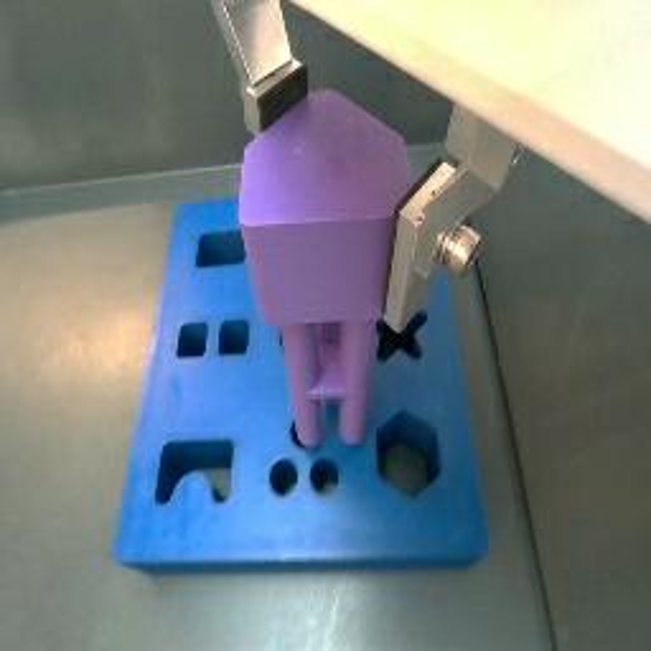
(1) Which sits closer to the camera, the spot at pixel (52, 403) or the spot at pixel (153, 530), in this frame?
Solution: Between the spot at pixel (52, 403) and the spot at pixel (153, 530), the one more in the foreground is the spot at pixel (153, 530).
(2) camera to the spot at pixel (565, 537) distance pls
I need it in cm.
Solution: The spot at pixel (565, 537) lies at roughly 25 centimeters from the camera.
(3) Tell me how far into the scene the spot at pixel (67, 247) sits, measured from the camera. I need it in cm.
Solution: Seen from the camera, the spot at pixel (67, 247) lies at a depth of 42 centimeters.
